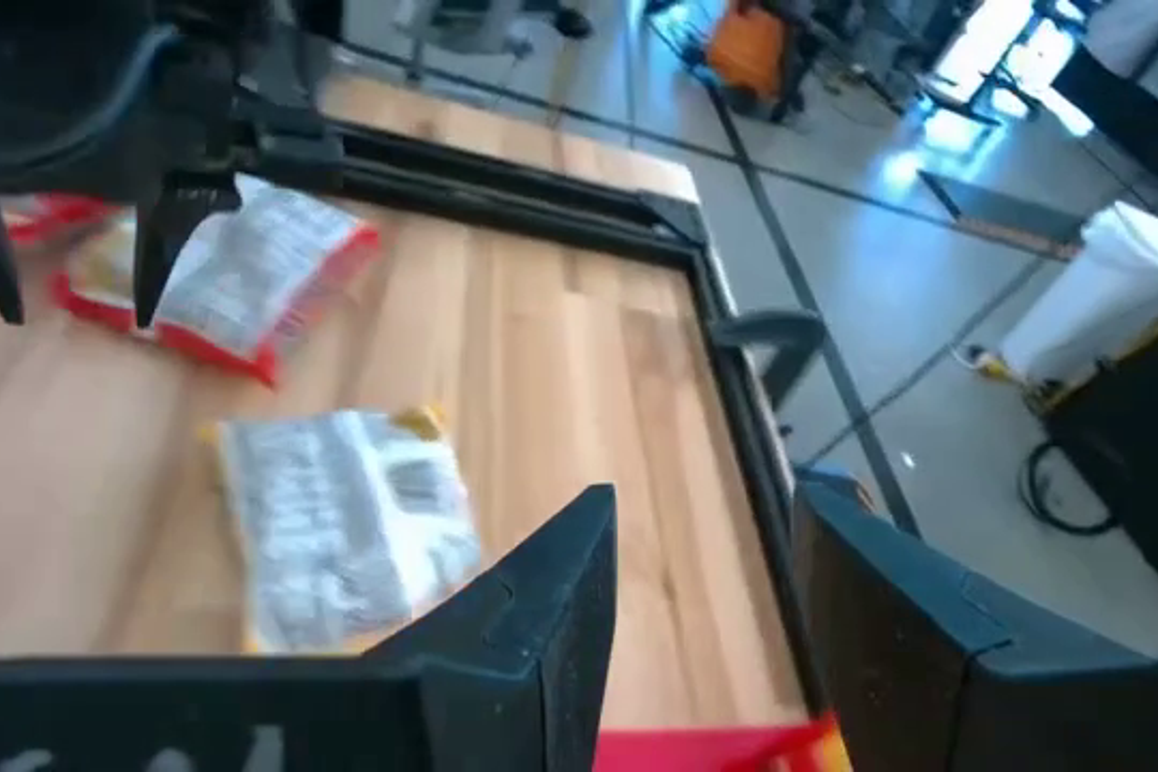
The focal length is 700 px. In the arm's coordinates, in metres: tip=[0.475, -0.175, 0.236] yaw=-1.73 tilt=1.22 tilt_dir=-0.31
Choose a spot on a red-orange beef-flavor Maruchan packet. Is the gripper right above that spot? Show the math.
Red-orange beef-flavor Maruchan packet: pixel (273, 256)
Where the gripper would land: below the image
Gap right in the image ~ -0.155 m
Gap up in the image ~ 0.252 m
Image right, in the arm's axes = (cos(yaw), sin(yaw)) = (cos(-1.73), sin(-1.73)) = (-0.159, -0.987)
Image up, in the arm's axes = (-sin(yaw), cos(yaw)) = (0.987, -0.159)
Move = gap right * image right + gap up * image up = -0.155 * (-0.159, -0.987) + 0.252 * (0.987, -0.159) = (0.273, 0.113) m
New position = tip + move = (0.475, -0.175) + (0.273, 0.113) = (0.748, -0.062) m
Length of the move = sqrt(0.273**2 + 0.113**2) = 0.295 m
Lined up (within 0.02 m)? 0.295 >= 0.02, so no
